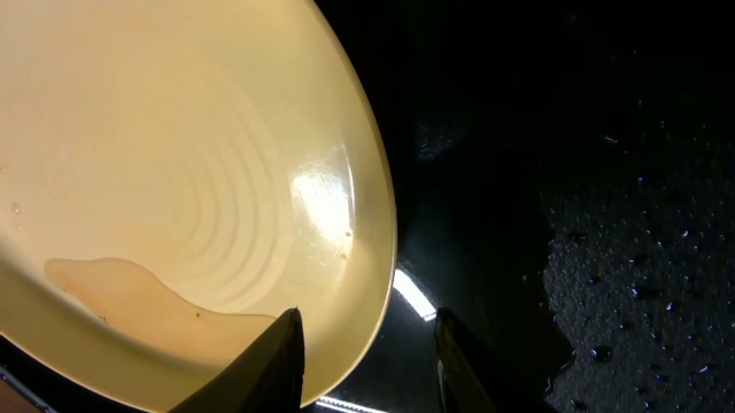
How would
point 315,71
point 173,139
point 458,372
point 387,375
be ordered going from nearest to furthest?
1. point 458,372
2. point 315,71
3. point 173,139
4. point 387,375

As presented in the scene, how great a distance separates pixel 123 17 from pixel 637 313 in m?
0.176

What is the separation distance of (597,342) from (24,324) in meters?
0.223

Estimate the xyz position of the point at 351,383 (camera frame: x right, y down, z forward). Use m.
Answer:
(-0.005, 0.072, 0.150)

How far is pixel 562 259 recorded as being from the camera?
11.0cm

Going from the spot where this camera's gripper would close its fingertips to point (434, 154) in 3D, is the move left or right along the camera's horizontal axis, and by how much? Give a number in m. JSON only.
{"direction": "right", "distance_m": 0.020}

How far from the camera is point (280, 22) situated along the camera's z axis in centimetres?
9.6

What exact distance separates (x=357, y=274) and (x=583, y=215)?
0.068m

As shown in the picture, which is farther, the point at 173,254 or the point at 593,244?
the point at 173,254

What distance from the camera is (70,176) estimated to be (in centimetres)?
13.4

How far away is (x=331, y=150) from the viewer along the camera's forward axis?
0.347ft

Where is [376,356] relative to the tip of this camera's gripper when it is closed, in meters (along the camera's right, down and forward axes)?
(0.005, 0.023, 0.047)

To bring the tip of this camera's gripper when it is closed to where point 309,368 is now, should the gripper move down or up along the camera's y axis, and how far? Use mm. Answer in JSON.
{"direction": "down", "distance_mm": 24}

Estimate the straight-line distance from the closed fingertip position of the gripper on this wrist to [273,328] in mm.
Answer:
26

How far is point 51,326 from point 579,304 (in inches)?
8.20

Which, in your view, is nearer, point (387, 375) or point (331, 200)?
point (331, 200)

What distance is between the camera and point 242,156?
0.115 meters

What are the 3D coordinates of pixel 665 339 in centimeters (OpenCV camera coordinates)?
(9.2, 4.1, 11.3)

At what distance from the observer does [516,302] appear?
4.69 inches

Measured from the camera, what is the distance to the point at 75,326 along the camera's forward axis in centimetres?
16.3

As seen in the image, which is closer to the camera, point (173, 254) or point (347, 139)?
point (347, 139)

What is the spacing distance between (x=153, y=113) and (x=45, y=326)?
0.116 metres

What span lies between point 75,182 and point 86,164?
0.010 m

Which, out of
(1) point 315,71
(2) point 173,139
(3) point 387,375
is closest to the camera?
(1) point 315,71

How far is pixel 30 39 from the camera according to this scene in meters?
0.117

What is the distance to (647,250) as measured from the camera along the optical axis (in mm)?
103

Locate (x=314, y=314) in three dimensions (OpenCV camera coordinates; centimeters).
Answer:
(-1.7, 3.8, 12.8)
